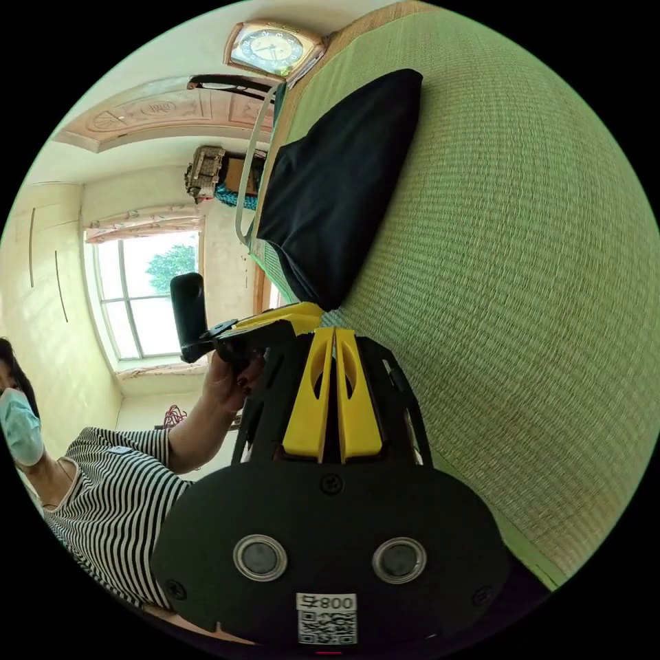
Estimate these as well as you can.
[INFO] the point at column 201, row 263 z-depth: 246 centimetres
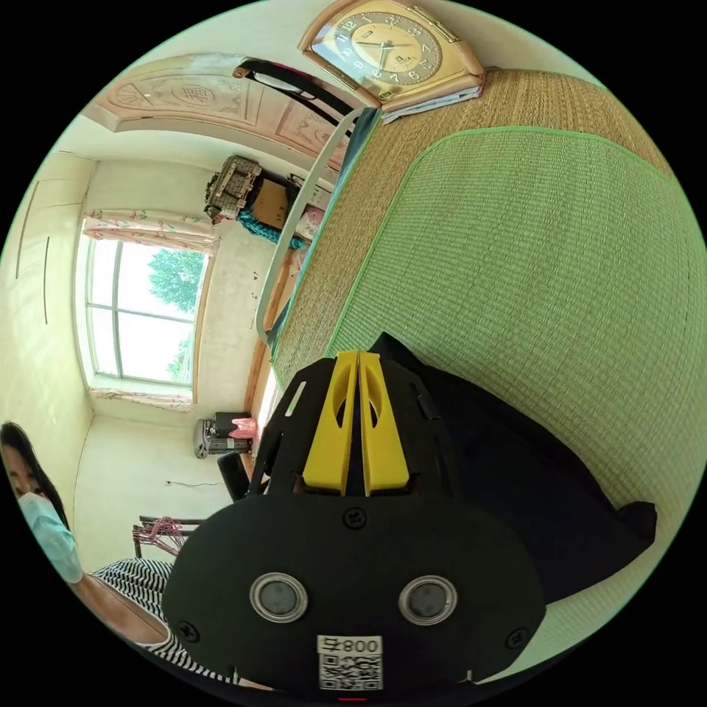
[INFO] the point at column 497, row 441 z-depth: 15 centimetres
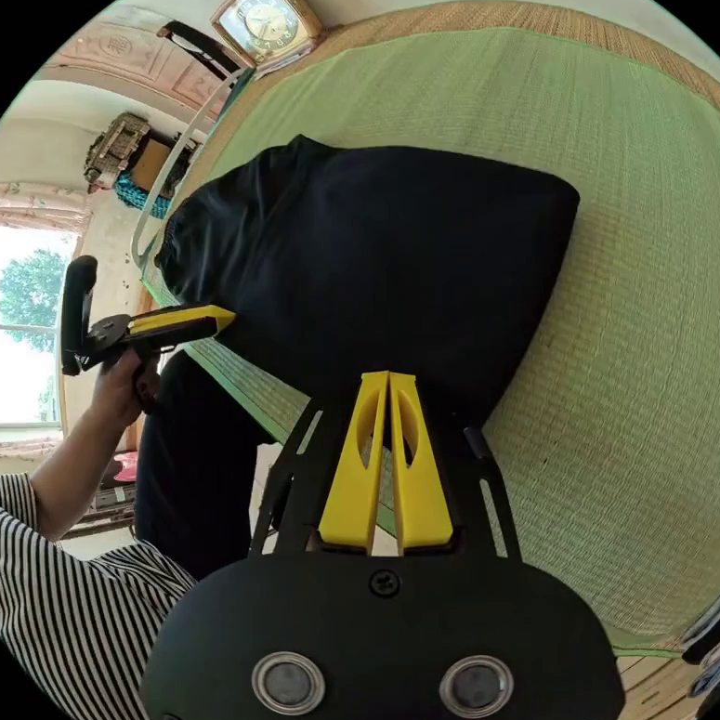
[INFO] the point at column 570, row 476 z-depth: 14 centimetres
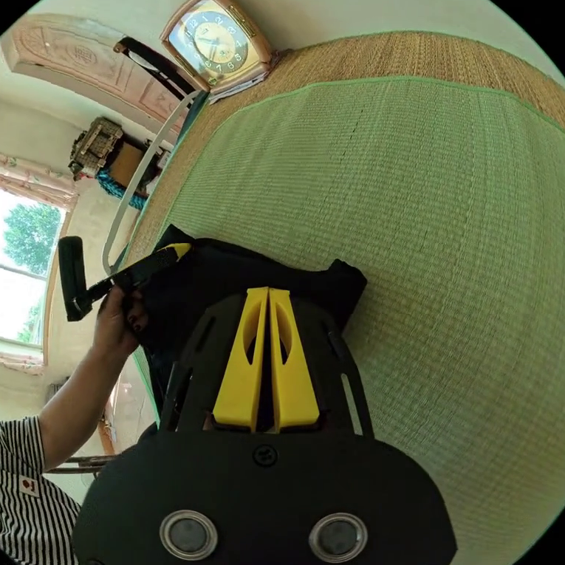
[INFO] the point at column 410, row 332 z-depth: 17 centimetres
